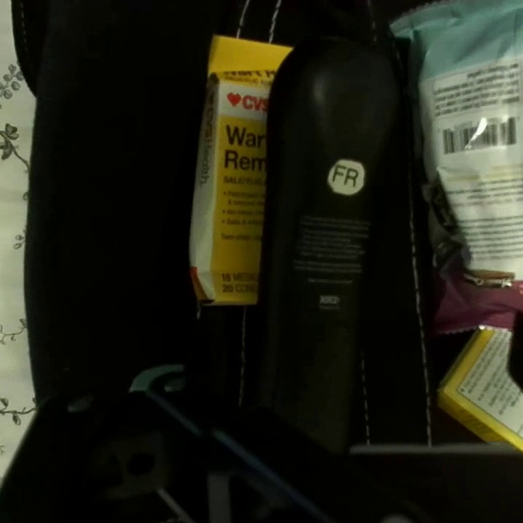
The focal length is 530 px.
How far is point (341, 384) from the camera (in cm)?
20.5
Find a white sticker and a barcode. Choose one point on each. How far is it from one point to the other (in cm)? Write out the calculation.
White sticker: at (346, 173), depth ≈ 18.9 cm
Barcode: at (473, 136), depth ≈ 18.4 cm
Gap in the image plane ≈ 4.4 cm
Depth gap = 18.9 − 18.4 = 0.5 cm
Total distance = √(gap in the image plane² + depth gap²) = √(4.4² + 0.5²) = 4.4 cm
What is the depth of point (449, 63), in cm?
19.0
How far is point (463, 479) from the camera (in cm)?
8.9
